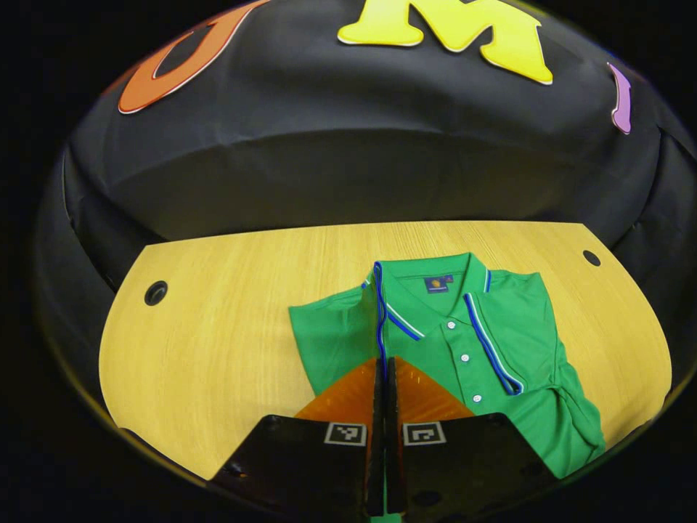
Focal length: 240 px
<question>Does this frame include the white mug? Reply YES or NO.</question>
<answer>NO</answer>
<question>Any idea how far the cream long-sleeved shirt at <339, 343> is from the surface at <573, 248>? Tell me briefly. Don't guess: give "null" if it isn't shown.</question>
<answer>null</answer>
<question>Where in the image can you see the small navy neck label? Don't guess: give "null" if it isn't shown.</question>
<answer><436, 282></answer>
